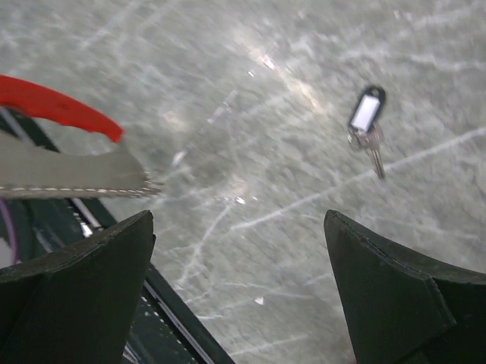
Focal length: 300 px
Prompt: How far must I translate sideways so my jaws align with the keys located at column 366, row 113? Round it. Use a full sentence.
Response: The off-center distance of the keys located at column 366, row 113 from the gripper centerline is 11 cm to the right.

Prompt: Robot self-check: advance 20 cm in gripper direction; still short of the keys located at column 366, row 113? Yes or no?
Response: No.

